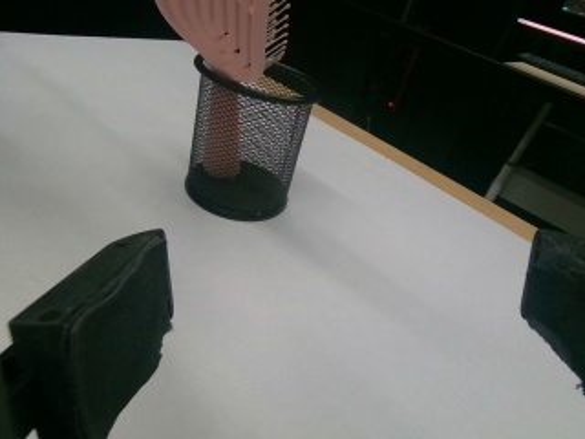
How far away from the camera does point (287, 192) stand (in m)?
0.325

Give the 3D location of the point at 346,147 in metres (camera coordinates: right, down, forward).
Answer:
(0.065, -0.085, 0.468)

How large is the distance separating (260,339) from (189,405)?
5.1cm

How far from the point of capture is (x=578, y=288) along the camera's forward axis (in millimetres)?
71

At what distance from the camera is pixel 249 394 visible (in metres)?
0.190

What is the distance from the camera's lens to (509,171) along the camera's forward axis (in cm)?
155.5

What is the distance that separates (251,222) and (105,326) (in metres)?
0.238

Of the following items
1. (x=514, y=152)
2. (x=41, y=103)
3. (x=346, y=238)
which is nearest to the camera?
(x=346, y=238)

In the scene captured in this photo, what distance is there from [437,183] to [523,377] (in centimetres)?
30.4

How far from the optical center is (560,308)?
0.076 m

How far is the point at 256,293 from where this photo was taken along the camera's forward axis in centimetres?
24.4

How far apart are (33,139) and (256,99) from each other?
0.632 ft

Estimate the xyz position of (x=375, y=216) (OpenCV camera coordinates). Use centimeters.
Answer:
(7.5, -0.3, 35.5)

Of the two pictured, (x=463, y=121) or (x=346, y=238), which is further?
(x=463, y=121)

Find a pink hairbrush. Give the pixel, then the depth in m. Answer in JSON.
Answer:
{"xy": [227, 35], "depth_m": 0.231}

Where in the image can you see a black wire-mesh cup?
(242, 152)

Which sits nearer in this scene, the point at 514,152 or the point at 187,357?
the point at 187,357

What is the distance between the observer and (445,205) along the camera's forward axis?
0.410m

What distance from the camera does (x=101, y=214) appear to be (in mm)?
267
